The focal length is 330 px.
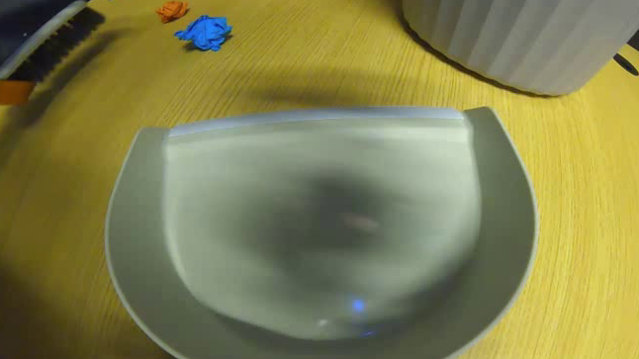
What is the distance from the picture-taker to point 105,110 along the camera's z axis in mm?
216

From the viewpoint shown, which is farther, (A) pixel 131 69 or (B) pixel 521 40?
(A) pixel 131 69

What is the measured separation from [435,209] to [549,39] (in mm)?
147

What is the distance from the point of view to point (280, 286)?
139mm

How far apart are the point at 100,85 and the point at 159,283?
0.232m

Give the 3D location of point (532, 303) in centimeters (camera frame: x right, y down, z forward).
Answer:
(11.3, 6.8, 12.5)

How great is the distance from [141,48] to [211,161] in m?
0.199

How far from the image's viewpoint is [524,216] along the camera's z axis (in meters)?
0.117

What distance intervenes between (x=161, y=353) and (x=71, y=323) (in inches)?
3.03

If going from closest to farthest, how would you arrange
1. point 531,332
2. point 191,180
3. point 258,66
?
point 531,332 → point 191,180 → point 258,66

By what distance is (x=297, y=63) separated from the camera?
0.216 m

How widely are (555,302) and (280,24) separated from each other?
30.3 cm

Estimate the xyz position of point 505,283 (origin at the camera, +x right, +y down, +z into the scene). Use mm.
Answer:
(76, 45, 106)

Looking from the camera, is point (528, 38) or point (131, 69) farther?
point (131, 69)

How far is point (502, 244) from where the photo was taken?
0.401 feet

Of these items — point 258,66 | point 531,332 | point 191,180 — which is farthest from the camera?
point 258,66

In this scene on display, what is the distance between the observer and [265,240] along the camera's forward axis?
0.150 meters

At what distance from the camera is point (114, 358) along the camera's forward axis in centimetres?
12.4

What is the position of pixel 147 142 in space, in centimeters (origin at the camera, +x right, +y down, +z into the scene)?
(-10.0, -2.8, 16.6)

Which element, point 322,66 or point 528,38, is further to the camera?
point 322,66

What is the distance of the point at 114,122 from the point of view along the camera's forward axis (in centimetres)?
20.7

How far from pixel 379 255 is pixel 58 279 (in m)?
0.208

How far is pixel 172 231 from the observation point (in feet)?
0.515
